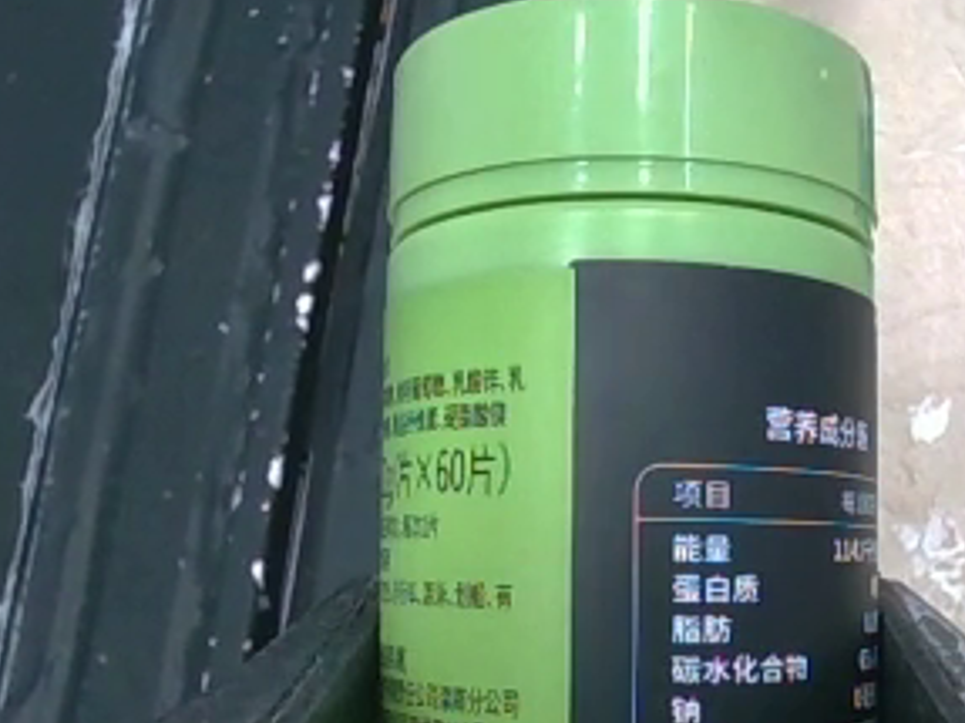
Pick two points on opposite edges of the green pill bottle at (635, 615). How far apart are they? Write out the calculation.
Actual size ≈ 4.5 cm
Opposite edges: (381, 615), (875, 615)
Size in the image = 875 − 381 = 494 px
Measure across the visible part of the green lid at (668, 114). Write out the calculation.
Actual size ≈ 4.5 cm
Opposite edges: (395, 114), (869, 114)
Size in the image = 869 − 395 = 474 px
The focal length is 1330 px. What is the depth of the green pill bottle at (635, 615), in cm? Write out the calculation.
Depth = focal length × actual size / size in the image = 1330 × 4.5 / 494 = 12.1 cm
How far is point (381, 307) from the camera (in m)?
0.322
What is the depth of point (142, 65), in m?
0.338
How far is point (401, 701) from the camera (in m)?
0.119
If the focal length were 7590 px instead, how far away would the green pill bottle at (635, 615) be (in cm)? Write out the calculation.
Depth = focal length × actual size / size in the image = 7590 × 4.5 / 494 = 69.1 cm
